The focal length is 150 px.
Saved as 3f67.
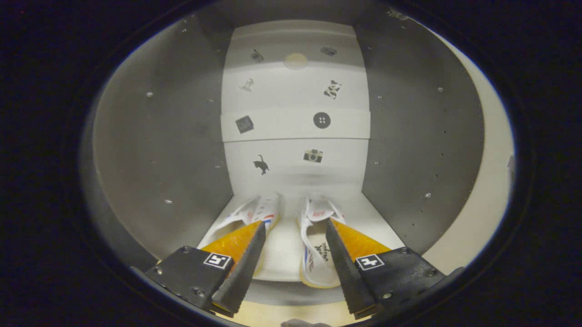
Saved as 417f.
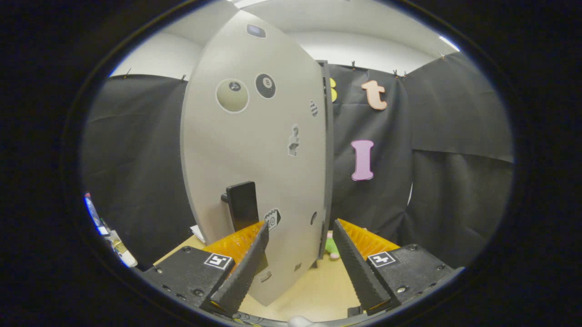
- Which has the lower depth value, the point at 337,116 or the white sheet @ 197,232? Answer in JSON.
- {"result": "white sheet @ 197,232"}
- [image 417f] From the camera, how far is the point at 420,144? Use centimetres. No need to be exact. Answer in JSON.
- {"result_cm": 70}
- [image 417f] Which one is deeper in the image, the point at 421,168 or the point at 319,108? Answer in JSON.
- {"result": "point at 421,168"}
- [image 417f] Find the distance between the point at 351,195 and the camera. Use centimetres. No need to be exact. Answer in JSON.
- {"result_cm": 91}
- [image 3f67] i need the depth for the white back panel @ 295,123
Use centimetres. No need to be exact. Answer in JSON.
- {"result_cm": 32}
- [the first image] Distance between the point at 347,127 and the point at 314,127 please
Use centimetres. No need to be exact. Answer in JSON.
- {"result_cm": 8}
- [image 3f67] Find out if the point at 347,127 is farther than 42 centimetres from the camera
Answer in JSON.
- {"result": false}
